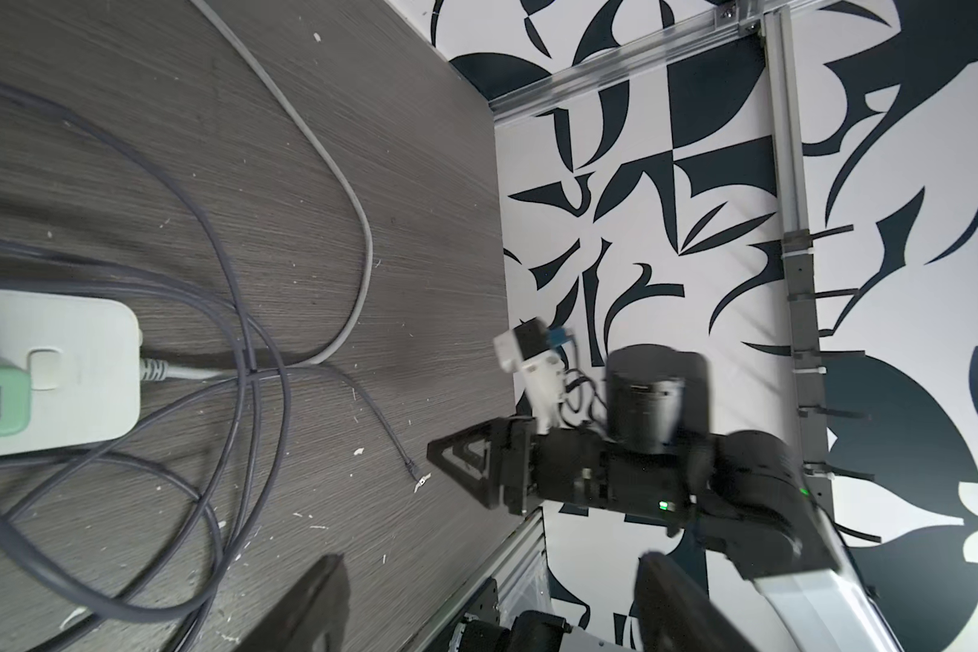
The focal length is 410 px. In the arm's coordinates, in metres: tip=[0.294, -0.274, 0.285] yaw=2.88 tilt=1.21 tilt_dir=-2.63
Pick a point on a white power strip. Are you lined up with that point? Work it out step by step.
White power strip: pixel (68, 339)
Where the gripper would land if it went straight down: (484, 578)
Gap right in the image ~ -0.016 m
Gap up in the image ~ 0.083 m
Image right, in the arm's axes = (cos(yaw), sin(yaw)) = (cos(2.88), sin(2.88)) = (-0.966, 0.259)
Image up, in the arm's axes = (-sin(yaw), cos(yaw)) = (-0.259, -0.966)
Move = gap right * image right + gap up * image up = -0.016 * (-0.966, 0.259) + 0.083 * (-0.259, -0.966) = (-0.006, -0.084) m
Goal = tip + move = (0.294, -0.274) + (-0.006, -0.084) = (0.288, -0.358) m
Length of the move = sqrt((-0.006)**2 + (-0.084)**2) = 0.084 m
Lined up (within 0.02 m)? 0.084 >= 0.02, so no
